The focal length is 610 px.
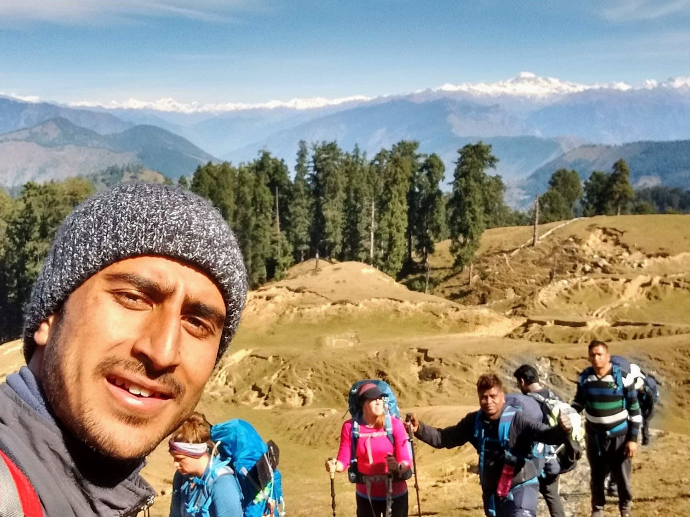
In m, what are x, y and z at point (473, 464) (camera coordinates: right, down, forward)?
(1.57, 2.53, 7.42)

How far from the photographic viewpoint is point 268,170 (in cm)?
5764

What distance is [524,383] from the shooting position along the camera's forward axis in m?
7.50

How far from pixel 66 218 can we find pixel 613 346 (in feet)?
86.5

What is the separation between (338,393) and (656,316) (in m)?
22.2

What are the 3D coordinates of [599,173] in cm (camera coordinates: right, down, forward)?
(3242, -1078, 7705)

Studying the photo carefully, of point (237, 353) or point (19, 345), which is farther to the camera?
point (19, 345)

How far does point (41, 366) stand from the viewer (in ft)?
5.56

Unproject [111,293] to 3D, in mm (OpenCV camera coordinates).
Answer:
(-673, 101, 1749)

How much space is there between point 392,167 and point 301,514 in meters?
42.3

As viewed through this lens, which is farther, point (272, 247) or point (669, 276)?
point (272, 247)

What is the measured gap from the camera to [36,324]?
1858 millimetres

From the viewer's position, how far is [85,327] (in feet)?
5.54

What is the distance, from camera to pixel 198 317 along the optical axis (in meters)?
1.88

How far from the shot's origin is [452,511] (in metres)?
11.1

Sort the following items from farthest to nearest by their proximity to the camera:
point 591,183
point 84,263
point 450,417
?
point 591,183 → point 450,417 → point 84,263

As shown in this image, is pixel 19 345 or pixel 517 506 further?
pixel 19 345

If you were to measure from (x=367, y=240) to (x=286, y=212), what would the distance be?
846 cm

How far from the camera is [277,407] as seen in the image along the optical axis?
2539 cm

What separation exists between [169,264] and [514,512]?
18.5 feet

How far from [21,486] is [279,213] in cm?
5855

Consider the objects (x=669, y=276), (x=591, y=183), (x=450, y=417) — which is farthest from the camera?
(x=591, y=183)

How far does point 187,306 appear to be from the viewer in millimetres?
1859
